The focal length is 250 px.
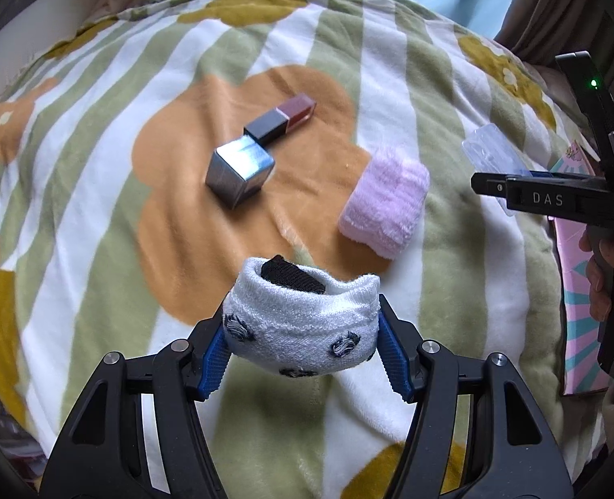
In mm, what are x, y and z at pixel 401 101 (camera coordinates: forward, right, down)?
(245, 114, -175)

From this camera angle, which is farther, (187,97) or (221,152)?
(187,97)

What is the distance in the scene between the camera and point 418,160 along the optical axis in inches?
8.55

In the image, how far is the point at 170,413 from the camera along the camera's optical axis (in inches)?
1.80

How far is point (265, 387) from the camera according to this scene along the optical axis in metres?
0.133

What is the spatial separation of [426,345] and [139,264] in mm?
186

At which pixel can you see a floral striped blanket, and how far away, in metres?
(103,189), 0.169 metres

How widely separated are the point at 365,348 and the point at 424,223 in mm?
141

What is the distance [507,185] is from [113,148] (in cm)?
35.9

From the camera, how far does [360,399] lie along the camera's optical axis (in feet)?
0.450

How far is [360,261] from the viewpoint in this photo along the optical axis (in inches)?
7.07

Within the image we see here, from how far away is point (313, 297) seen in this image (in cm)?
8.3

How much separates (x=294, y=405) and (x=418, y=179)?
0.177 m

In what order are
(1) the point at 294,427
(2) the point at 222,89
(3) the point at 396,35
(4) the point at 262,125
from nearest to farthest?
(1) the point at 294,427 < (4) the point at 262,125 < (2) the point at 222,89 < (3) the point at 396,35

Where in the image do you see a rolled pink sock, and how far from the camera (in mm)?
(384,201), 161 mm

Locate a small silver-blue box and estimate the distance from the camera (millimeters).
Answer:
(239, 171), 163 millimeters

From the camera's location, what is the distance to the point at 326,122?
230 mm

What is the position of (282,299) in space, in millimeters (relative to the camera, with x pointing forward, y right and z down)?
(79, -8, 16)

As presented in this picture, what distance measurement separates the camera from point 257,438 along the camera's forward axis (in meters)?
0.113

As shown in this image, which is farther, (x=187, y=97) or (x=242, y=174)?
(x=187, y=97)
